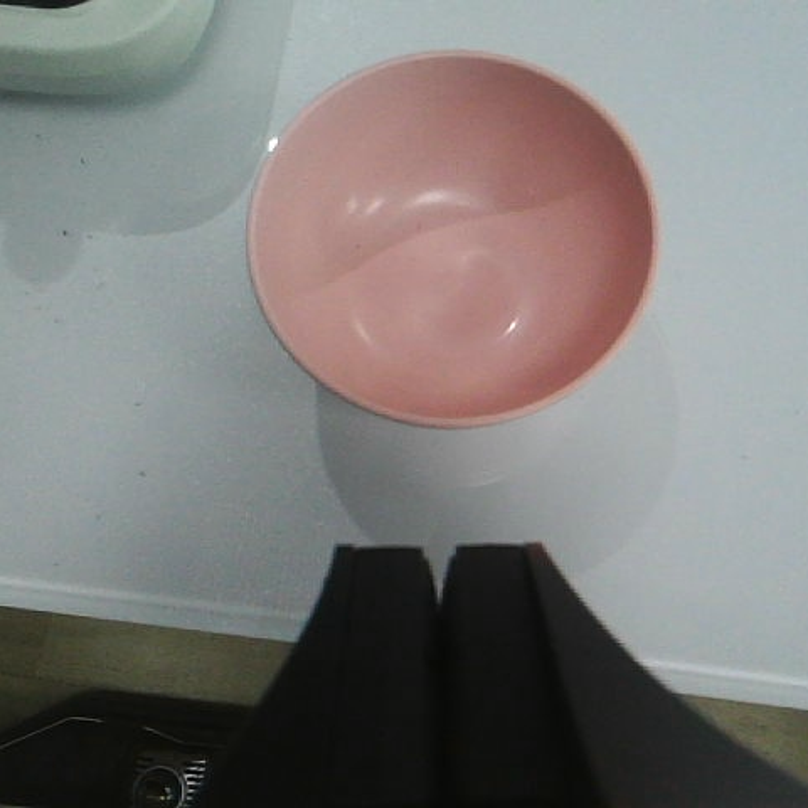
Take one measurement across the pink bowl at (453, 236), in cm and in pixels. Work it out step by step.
Physical size ~ 13.4 cm
Edge pixels: (249, 239), (653, 239)
Apparent size = 653 - 249 = 404 px
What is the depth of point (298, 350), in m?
0.265
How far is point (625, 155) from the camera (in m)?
0.289
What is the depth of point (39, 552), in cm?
30.4
